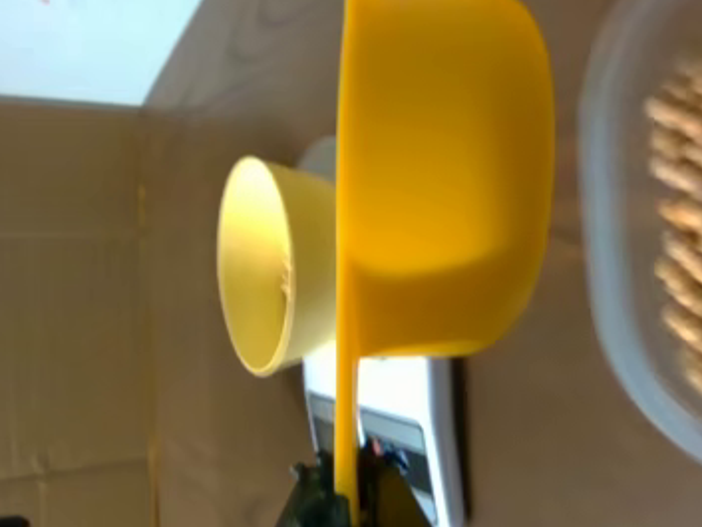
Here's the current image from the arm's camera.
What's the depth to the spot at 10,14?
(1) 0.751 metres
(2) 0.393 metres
1
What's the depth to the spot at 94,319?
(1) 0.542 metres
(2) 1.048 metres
2
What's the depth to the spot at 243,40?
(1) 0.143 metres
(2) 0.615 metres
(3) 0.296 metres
2
